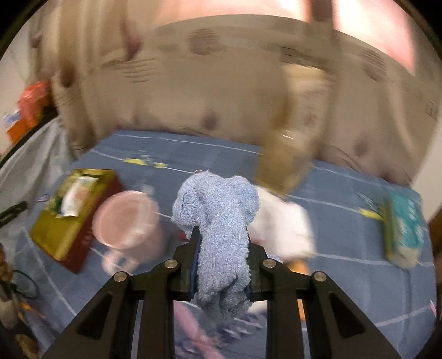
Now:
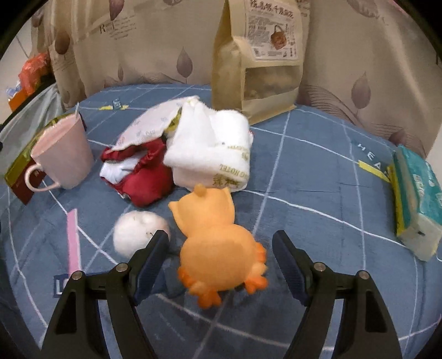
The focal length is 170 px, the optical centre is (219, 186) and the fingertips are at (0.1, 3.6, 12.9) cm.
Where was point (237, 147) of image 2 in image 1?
[302, 234]
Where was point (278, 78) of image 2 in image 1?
[308, 152]
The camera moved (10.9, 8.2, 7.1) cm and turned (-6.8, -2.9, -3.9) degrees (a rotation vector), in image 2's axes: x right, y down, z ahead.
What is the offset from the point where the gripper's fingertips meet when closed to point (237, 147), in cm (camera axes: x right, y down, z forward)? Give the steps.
Match in image 1: (302, 234)
Lens distortion: too large to triangulate
Estimated depth ≈ 13.4 cm
Right of the camera = (x - centre x) * depth / focal length = (237 - 219) * 13.4 / 170 = 1.4 cm
Down from the camera = (y - centre y) * depth / focal length = (147 - 186) * 13.4 / 170 = -3.1 cm
From the fingertips = (right, down, depth) - fingertips = (1.4, -3.1, 13.4) - (0.1, 3.6, 12.9) = (1.3, -6.7, 0.5) cm
Between the fingers? no
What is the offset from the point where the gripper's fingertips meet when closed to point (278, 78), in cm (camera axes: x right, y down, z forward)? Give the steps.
Match in image 1: (308, 152)
Lens distortion: too large to triangulate
Estimated depth ≈ 22.5 cm
Right of the camera ≈ 9.6 cm
Down from the camera ≈ -17.8 cm
From the fingertips = (right, down, depth) - fingertips = (9.6, -17.8, 22.5) - (0.1, 3.6, 12.9) = (9.5, -21.4, 9.6) cm
Between the fingers? no
